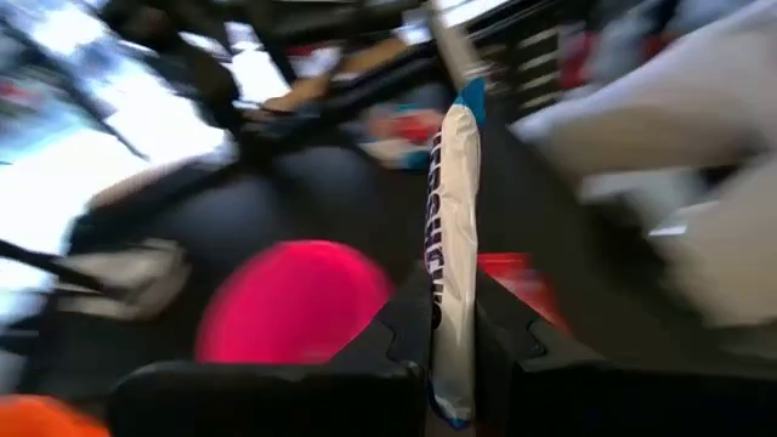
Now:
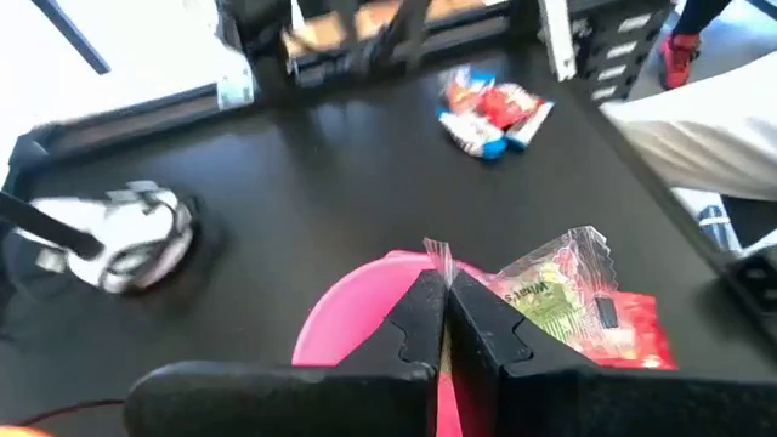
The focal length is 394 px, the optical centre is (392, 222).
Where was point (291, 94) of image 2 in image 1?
[261, 149]
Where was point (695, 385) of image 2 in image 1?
on the gripper
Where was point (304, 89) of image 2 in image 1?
[275, 144]
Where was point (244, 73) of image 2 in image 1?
[226, 140]
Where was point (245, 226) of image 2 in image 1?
[230, 255]
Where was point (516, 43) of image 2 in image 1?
[442, 73]
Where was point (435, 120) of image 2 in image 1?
[374, 148]
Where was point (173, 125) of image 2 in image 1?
[180, 190]
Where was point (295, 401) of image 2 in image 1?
on the gripper
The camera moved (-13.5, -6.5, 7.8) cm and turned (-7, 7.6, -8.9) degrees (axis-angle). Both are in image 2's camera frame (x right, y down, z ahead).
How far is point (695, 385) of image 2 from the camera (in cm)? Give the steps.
Same point in image 1: it moves with the camera, so can't triangulate
Estimated depth ≈ 3.4 cm
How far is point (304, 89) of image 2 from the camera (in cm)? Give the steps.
Same point in image 1: (275, 144)
Lens distortion: small
Without the rotation = (275, 144) rotated by (7, -7.6, 8.9) degrees = (229, 64)
Parallax in x = 229 - 304 = -75 px
Pixels from centre = 229 - 392 = -163 px
Depth = (focal length · move right - pixels from centre · move ahead) / parallax = (394 · (-13.5) - (-163) · 7.8) / (-75) = (-5319 - (-1271.4)) / (-75) = -4047.6 / (-75) = 54.0 cm
